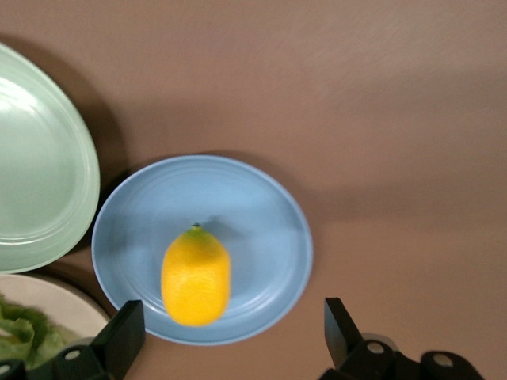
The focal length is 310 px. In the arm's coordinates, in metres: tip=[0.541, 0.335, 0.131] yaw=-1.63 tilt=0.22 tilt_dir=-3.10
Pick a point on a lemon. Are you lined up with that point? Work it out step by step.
Lemon: at (196, 265)
Where the gripper would land: (238, 212)
Gap right in the image ≈ -0.035 m
Gap up in the image ≈ -0.024 m
Image right, in the arm's axes = (cos(yaw), sin(yaw)) = (cos(-1.63), sin(-1.63)) = (-0.059, -0.998)
Image up, in the arm's axes = (-sin(yaw), cos(yaw)) = (0.998, -0.059)
Move = gap right · image right + gap up · image up = -0.035 · (-0.059, -0.998) + (-0.024) · (0.998, -0.059) = (-0.022, 0.036) m
Target = tip + move = (0.541, 0.335) + (-0.022, 0.036) = (0.519, 0.371) m
Length of the move = √((-0.022)² + 0.036²) = 0.042 m
Lined up (within 0.02 m)? 0.042 ≥ 0.02, so no
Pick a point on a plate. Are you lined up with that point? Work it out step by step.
Plate: at (223, 194)
Where the gripper would land: (238, 212)
Gap right in the image ≈ -0.014 m
Gap up in the image ≈ 0.019 m
Image right, in the arm's axes = (cos(yaw), sin(yaw)) = (cos(-1.63), sin(-1.63)) = (-0.059, -0.998)
Image up, in the arm's axes = (-sin(yaw), cos(yaw)) = (0.998, -0.059)
Move = gap right · image right + gap up · image up = -0.014 · (-0.059, -0.998) + 0.019 · (0.998, -0.059) = (0.020, 0.013) m
Target = tip + move = (0.541, 0.335) + (0.020, 0.013) = (0.561, 0.348) m
Length of the move = √(0.020² + 0.013²) = 0.024 m
Lined up (within 0.02 m)? 0.024 ≥ 0.02, so no
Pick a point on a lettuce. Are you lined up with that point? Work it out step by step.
Lettuce: at (30, 340)
Where the gripper would land: (238, 212)
Gap right in the image ≈ -0.219 m
Gap up in the image ≈ -0.135 m
Image right, in the arm's axes = (cos(yaw), sin(yaw)) = (cos(-1.63), sin(-1.63)) = (-0.059, -0.998)
Image up, in the arm's axes = (-sin(yaw), cos(yaw)) = (0.998, -0.059)
Move = gap right · image right + gap up · image up = -0.219 · (-0.059, -0.998) + (-0.135) · (0.998, -0.059) = (-0.122, 0.227) m
Target = tip + move = (0.541, 0.335) + (-0.122, 0.227) = (0.419, 0.562) m
Length of the move = √((-0.122)² + 0.227²) = 0.258 m
Lined up (within 0.02 m)? 0.258 ≥ 0.02, so no
